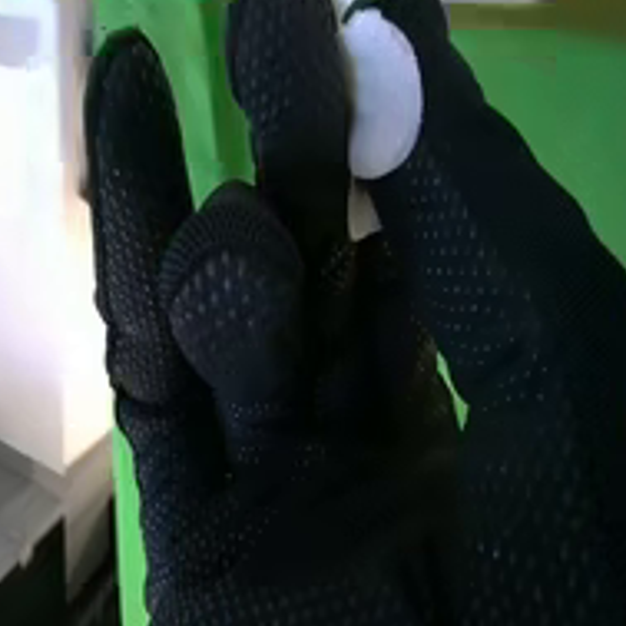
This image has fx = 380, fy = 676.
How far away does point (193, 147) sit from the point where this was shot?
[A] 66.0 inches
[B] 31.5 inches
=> B
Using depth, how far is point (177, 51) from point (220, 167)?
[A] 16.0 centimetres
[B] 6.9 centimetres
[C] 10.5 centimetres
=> A
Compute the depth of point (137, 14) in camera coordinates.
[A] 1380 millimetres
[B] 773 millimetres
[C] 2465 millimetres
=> B
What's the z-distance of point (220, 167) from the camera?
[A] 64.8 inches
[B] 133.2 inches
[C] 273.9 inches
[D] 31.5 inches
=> D
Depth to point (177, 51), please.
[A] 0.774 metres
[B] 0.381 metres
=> A
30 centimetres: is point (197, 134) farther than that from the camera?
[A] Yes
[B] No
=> A
